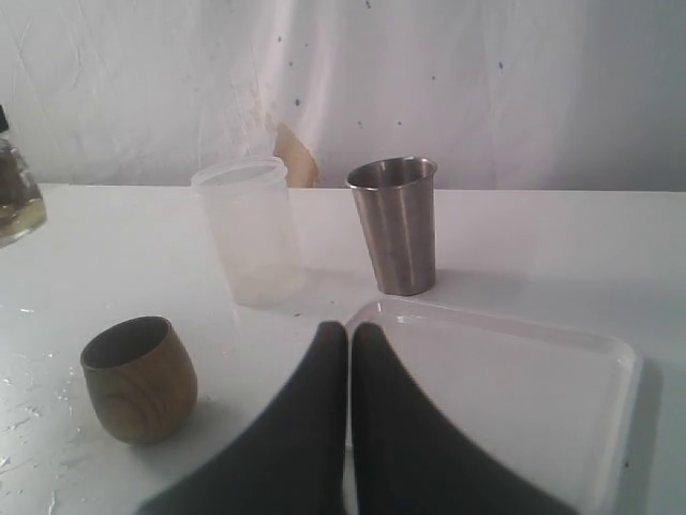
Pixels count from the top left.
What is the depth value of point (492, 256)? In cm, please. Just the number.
57.7

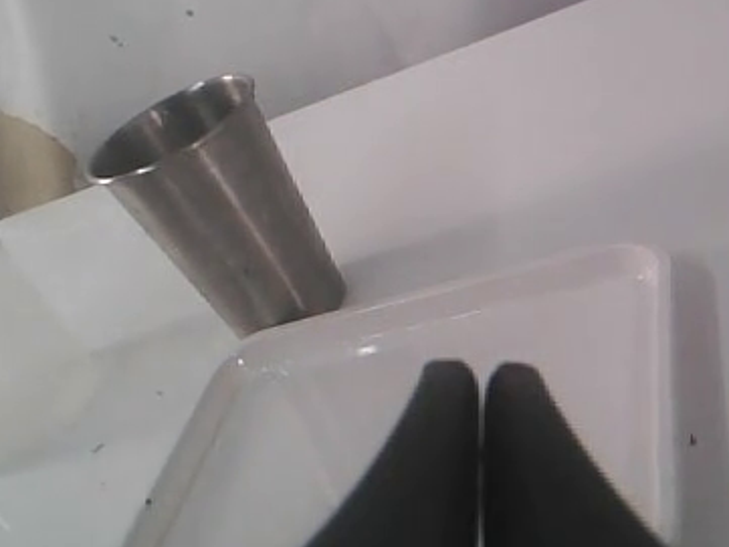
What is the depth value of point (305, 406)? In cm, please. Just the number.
46.9

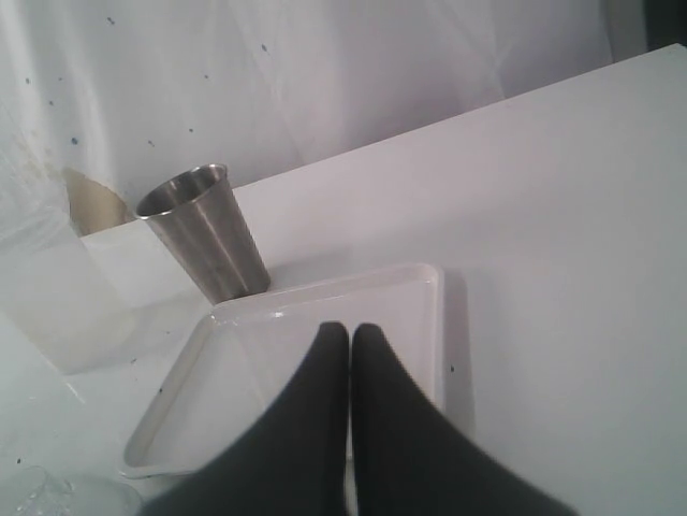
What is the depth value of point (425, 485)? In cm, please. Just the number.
6.1

